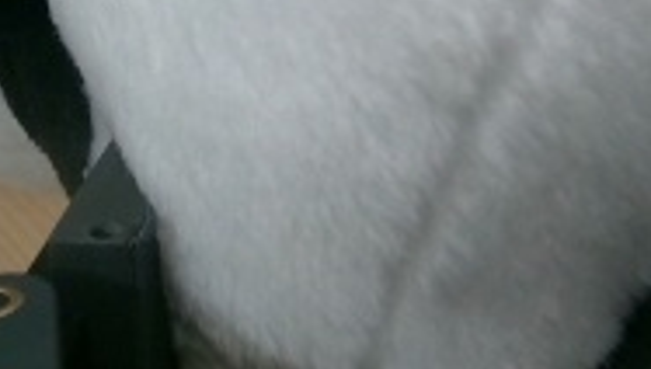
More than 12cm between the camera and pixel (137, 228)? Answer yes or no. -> no
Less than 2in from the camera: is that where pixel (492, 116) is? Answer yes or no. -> no
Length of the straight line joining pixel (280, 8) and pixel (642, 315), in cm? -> about 4.8cm
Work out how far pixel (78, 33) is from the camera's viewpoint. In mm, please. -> about 78mm
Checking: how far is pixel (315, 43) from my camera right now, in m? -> about 0.064m
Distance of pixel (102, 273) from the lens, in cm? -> about 7.2cm
